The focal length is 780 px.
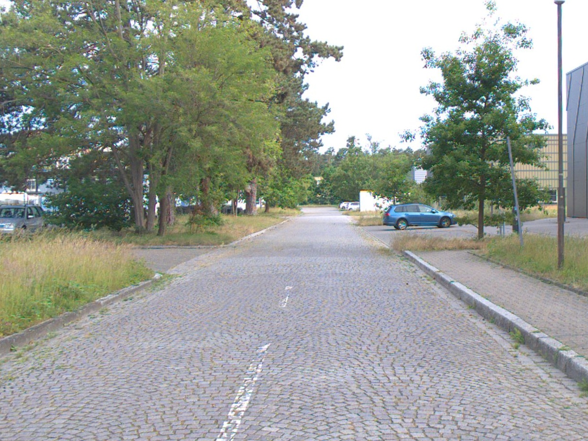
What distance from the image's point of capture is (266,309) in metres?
11.4

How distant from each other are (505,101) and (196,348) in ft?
66.8

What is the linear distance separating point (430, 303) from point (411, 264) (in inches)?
299

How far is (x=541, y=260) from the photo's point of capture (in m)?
15.4

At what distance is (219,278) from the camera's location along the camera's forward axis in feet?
55.1

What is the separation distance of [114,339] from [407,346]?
3.57 meters

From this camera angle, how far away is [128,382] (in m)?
6.94

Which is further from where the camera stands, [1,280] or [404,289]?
[404,289]

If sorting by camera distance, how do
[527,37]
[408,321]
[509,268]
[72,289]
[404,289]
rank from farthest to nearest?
[527,37] → [509,268] → [404,289] → [72,289] → [408,321]

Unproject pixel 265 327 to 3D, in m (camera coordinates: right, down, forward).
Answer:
(-0.34, 1.27, 9.73)

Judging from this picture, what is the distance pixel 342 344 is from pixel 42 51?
24738 mm

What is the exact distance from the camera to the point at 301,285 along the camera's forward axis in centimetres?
1475

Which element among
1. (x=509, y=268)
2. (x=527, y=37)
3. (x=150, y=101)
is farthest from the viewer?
(x=150, y=101)

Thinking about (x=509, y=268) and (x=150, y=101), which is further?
(x=150, y=101)

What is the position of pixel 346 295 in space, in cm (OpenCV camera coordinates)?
(89, 121, 1320)

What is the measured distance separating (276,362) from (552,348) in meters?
2.93

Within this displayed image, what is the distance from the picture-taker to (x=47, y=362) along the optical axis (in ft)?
27.5

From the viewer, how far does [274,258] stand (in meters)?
22.1

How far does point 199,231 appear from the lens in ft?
119

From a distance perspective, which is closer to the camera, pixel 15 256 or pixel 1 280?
pixel 1 280

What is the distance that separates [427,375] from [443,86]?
20602mm

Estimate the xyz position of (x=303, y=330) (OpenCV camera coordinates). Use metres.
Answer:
(0.12, 1.25, 9.28)

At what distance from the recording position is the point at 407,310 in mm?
11245
